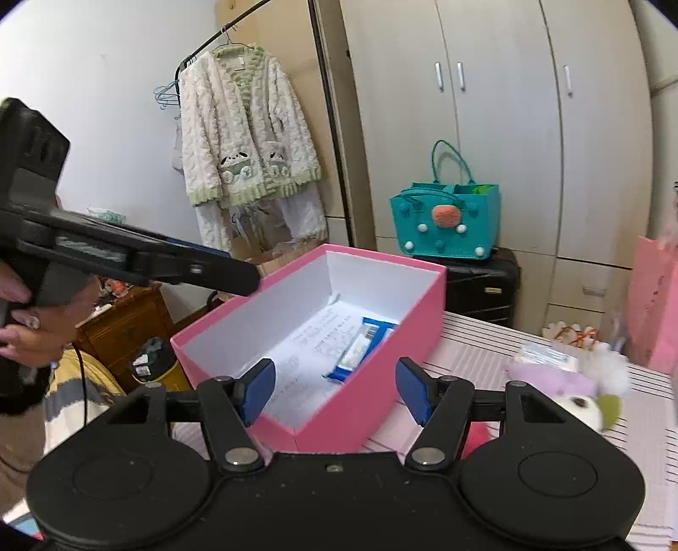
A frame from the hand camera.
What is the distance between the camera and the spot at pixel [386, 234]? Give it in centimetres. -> 121.9 cm
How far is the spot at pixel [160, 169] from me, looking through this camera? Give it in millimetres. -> 1360 mm
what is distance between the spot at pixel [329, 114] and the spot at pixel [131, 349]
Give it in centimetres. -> 119.5 cm
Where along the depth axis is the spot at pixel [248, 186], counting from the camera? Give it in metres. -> 1.091 m
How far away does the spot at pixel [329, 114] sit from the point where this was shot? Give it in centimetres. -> 84.9 cm
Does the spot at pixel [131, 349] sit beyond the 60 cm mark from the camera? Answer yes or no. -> Yes
